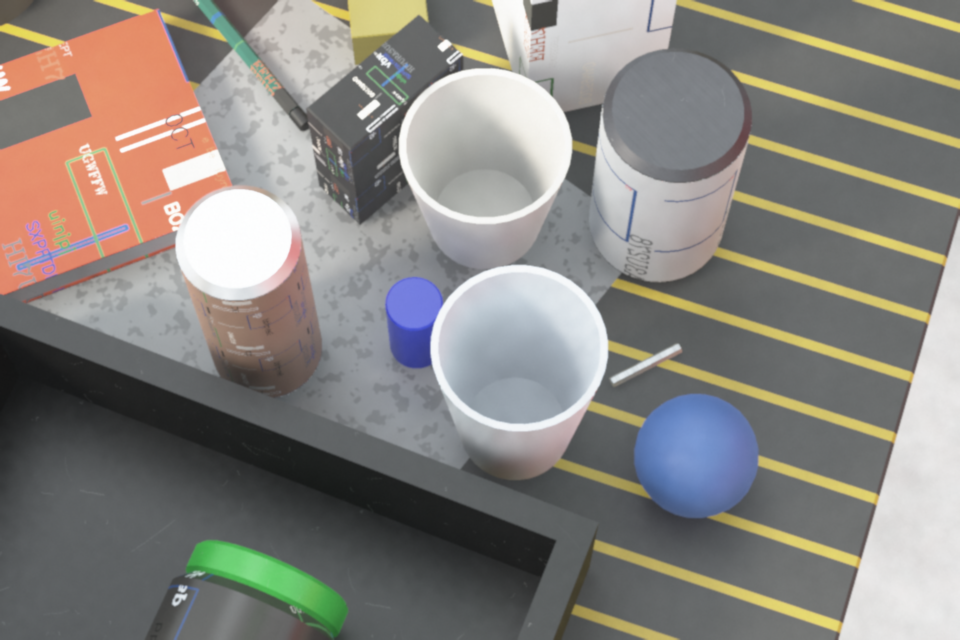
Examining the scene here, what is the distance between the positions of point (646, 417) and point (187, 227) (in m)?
0.246

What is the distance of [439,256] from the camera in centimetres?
100.1

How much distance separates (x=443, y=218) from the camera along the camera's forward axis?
3.047 ft

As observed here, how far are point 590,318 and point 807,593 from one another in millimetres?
175

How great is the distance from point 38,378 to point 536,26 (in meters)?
0.288

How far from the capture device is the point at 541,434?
34.12 inches

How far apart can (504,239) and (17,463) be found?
252 millimetres

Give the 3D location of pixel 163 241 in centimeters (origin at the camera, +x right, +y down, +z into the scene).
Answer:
(-15.4, -3.8, 99.4)

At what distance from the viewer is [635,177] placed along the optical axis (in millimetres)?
894

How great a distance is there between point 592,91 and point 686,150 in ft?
0.458

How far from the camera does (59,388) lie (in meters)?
0.968

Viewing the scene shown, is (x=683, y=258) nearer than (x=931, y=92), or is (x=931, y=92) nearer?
(x=683, y=258)

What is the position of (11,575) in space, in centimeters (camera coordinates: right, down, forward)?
(-21.6, 11.8, 93.9)

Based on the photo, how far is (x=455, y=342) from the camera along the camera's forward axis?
2.965 feet

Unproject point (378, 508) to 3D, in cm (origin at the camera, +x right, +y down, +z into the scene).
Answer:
(-4.7, 8.7, 94.0)

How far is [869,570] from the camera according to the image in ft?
5.904

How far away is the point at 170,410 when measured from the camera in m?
0.925

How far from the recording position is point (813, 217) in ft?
3.309

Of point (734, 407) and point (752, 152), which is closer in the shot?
point (734, 407)

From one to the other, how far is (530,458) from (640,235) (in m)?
0.118
